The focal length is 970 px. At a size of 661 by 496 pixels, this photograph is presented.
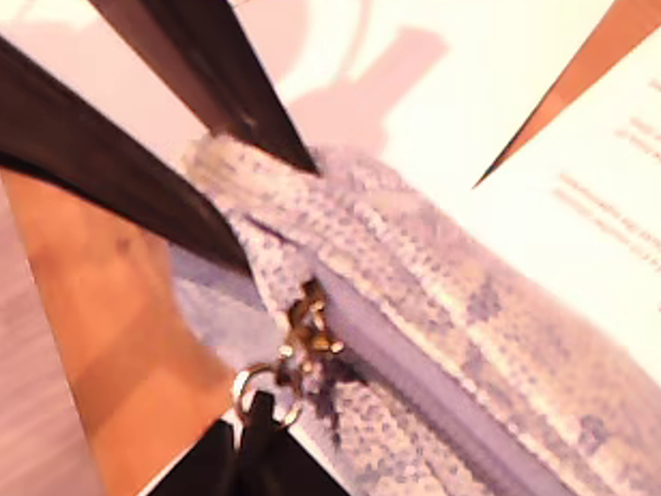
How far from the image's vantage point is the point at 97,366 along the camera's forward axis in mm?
314

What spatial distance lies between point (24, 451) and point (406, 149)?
100.8 centimetres

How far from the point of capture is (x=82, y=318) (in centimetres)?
32.7

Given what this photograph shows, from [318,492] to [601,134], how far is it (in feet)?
0.690

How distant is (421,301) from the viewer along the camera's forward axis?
0.131m

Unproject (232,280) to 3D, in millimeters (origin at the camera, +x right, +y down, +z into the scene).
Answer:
(-15, 5, 151)

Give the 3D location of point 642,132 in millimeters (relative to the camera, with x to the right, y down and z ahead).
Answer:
(88, -33, 288)

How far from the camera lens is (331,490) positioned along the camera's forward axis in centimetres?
10.8

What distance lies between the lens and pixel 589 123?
29.5cm

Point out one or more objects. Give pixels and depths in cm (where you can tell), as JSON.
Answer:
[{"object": "slider", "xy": [297, 329], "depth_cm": 13.3}, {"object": "bag", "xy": [498, 353]}, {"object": "zipper", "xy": [475, 436]}]

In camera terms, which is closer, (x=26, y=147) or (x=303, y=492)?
(x=303, y=492)

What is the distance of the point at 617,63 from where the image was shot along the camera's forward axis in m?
0.303

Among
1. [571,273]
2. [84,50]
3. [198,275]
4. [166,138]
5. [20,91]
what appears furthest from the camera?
[84,50]

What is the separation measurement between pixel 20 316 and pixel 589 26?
1.137 metres

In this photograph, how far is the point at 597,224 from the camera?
0.278 m

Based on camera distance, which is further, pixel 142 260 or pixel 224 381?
pixel 142 260

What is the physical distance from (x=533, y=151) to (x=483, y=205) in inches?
0.88

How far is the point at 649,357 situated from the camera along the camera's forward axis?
0.834 feet
